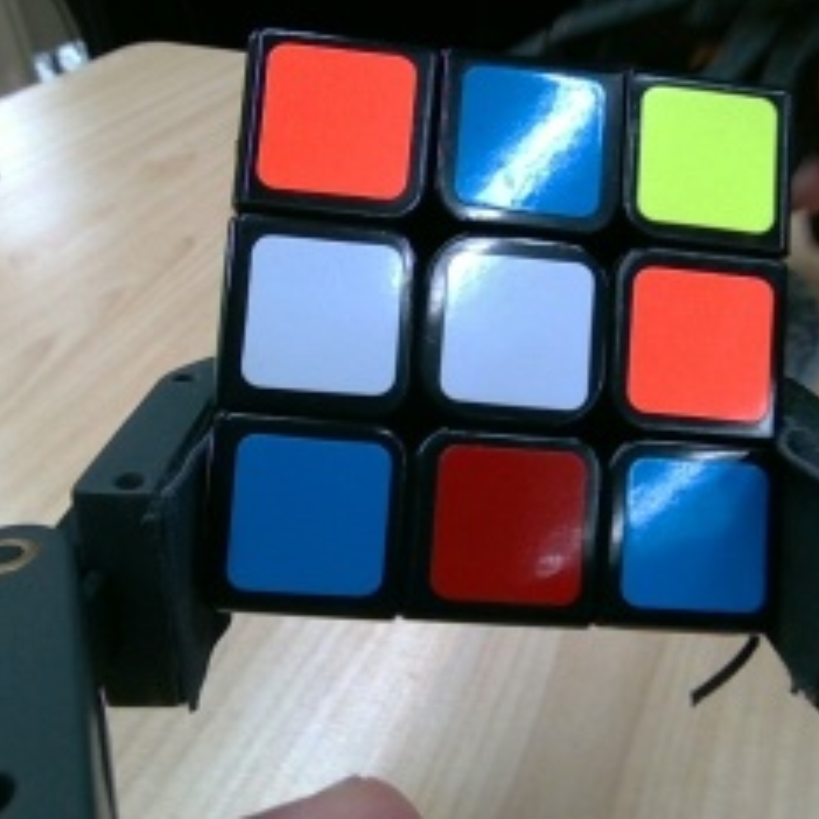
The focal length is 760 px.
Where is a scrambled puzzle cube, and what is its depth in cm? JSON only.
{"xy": [502, 337], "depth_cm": 8.3}
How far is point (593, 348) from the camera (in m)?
0.083
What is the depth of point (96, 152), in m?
0.427
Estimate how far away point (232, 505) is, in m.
0.082
